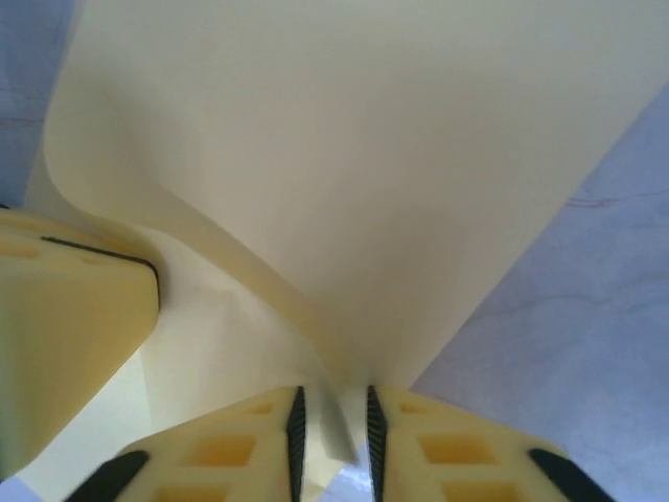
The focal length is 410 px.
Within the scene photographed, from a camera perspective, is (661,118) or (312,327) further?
(312,327)

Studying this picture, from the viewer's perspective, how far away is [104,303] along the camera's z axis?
76 mm

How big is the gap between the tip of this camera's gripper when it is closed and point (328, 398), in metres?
0.005

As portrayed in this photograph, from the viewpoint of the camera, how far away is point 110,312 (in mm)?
78

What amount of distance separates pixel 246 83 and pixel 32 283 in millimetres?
50

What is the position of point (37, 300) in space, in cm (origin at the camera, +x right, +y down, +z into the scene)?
(-4.4, 0.7, 6.2)

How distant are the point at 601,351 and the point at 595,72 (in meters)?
0.053

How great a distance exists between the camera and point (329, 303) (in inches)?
3.53

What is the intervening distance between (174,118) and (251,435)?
0.205ft

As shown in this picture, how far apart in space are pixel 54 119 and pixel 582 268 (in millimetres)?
113

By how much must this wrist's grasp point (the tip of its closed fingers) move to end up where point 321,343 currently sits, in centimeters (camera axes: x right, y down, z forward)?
(-0.3, -1.4, 0.1)

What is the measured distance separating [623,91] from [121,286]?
0.317 feet

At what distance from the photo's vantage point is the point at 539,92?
2.74 inches

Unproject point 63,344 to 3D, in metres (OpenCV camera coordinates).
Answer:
(-0.044, 0.015, 0.068)

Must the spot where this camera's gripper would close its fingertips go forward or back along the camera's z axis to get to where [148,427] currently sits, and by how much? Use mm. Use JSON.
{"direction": "forward", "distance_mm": 19}

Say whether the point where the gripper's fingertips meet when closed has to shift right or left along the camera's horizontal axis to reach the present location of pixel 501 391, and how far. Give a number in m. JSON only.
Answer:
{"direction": "right", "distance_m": 0.036}

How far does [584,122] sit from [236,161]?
2.53 inches

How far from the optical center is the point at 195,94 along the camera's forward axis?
8.1 centimetres

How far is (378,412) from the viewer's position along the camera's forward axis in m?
0.079

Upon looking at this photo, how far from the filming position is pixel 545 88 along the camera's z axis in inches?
2.73

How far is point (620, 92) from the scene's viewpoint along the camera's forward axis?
0.067 meters

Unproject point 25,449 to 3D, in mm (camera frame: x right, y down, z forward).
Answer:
(-48, 31, 64)

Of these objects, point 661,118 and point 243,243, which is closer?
point 661,118

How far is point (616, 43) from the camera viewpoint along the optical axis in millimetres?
66
